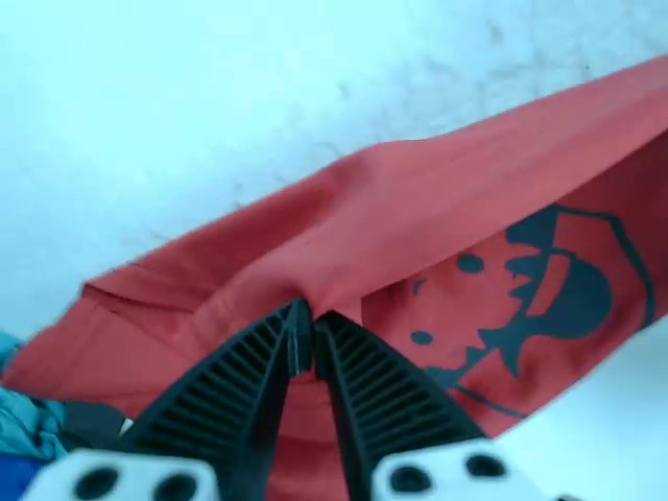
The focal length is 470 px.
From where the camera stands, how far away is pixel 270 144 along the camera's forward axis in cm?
21.7

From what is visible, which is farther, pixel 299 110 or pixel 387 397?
pixel 299 110

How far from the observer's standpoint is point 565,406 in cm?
24.7

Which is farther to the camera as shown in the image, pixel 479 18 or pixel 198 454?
pixel 479 18

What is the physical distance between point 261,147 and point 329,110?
35mm

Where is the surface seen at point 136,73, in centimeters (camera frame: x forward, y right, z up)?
(21.1, -8.8, 7.9)

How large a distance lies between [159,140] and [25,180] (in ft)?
0.234

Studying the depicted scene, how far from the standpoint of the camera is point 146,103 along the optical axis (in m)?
0.215

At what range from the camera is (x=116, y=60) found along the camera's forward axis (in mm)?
209

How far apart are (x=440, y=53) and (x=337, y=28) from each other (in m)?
0.045

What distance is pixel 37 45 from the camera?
0.210 metres

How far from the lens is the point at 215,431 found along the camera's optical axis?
0.282 ft

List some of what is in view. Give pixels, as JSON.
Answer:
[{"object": "red shirt", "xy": [419, 230]}]

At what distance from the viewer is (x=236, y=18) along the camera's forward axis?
202mm

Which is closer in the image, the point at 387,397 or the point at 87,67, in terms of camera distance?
the point at 387,397

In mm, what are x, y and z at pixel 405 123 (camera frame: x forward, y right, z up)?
(210, 32, 56)

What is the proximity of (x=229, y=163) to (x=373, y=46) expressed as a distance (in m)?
0.083

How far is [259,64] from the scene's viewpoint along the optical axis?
0.207 m
